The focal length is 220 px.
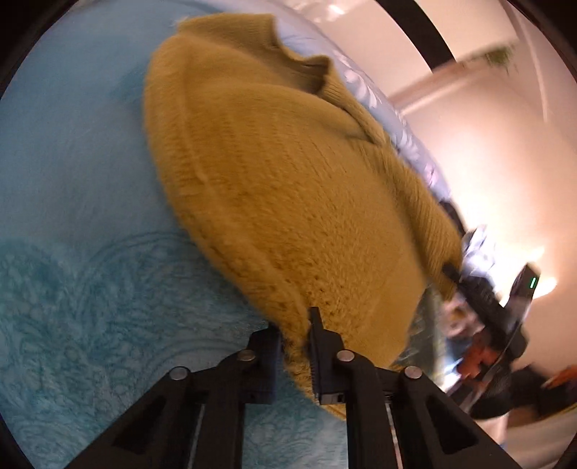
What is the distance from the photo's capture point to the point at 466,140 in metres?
1.53

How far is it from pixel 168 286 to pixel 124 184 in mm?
66

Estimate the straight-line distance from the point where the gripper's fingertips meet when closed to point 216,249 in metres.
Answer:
0.06

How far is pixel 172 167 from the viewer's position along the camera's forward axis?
0.358ft

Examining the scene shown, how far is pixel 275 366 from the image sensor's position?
0.08 m

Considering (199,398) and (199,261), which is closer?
(199,398)

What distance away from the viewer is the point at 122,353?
7.7 cm

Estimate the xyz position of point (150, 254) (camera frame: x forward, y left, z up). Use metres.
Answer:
(0.102, 0.074, -0.001)

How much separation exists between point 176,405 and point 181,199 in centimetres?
10.1

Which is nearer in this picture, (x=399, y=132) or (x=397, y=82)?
(x=399, y=132)

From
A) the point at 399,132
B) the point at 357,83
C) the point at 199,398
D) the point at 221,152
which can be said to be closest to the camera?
the point at 199,398

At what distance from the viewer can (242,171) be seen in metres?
0.14

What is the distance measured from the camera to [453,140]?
1646mm

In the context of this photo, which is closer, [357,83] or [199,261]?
[199,261]

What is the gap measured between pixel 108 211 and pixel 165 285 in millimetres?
53

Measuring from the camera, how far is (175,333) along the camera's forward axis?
0.10 meters

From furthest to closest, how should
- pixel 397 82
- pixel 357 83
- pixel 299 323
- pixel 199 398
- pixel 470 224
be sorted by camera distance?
pixel 470 224, pixel 397 82, pixel 357 83, pixel 299 323, pixel 199 398

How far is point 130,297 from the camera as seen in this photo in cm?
8.9

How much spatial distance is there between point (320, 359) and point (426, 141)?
265.8 centimetres

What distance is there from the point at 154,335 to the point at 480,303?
1.072 ft

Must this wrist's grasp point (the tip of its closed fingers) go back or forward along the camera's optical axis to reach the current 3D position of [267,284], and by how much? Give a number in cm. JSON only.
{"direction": "back", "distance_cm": 2.2}

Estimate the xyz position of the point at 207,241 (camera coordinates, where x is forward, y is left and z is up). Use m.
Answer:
(0.112, 0.044, 0.006)

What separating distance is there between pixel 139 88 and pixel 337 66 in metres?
0.48

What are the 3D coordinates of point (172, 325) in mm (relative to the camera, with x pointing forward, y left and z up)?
(100, 61, -38)

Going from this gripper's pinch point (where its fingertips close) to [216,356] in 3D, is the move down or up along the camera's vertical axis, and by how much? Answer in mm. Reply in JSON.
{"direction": "down", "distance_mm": 22}

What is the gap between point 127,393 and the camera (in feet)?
0.23

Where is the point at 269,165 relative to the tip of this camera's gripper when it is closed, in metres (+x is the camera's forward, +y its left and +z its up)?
(0.019, 0.015, 0.096)
